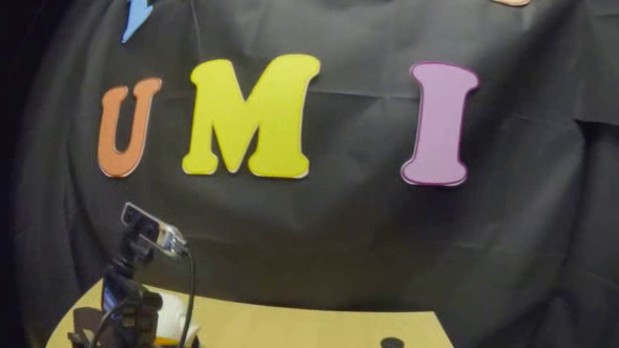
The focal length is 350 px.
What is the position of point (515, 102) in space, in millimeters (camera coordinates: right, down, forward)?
(510, -241, 774)

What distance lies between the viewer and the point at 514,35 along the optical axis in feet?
2.433

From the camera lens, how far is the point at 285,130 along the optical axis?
82.6 centimetres

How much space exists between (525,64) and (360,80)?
442 millimetres

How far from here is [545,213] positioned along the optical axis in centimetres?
76.3

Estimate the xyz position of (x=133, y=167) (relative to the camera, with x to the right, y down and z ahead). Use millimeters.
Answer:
(-498, -50, 882)

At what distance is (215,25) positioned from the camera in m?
0.858

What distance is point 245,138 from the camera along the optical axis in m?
0.842

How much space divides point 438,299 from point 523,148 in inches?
20.33

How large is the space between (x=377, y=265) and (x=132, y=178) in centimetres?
72.2

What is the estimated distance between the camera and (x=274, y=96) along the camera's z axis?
2.706 feet

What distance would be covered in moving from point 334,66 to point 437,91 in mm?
253

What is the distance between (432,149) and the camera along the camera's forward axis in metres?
0.779

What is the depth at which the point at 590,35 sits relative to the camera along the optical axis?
0.712m

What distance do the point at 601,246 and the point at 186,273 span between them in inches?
45.09

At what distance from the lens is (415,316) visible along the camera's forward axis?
79.9cm

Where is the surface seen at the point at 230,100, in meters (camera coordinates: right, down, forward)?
(-0.204, -0.214, 0.843)

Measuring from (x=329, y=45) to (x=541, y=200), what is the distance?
71.7 centimetres
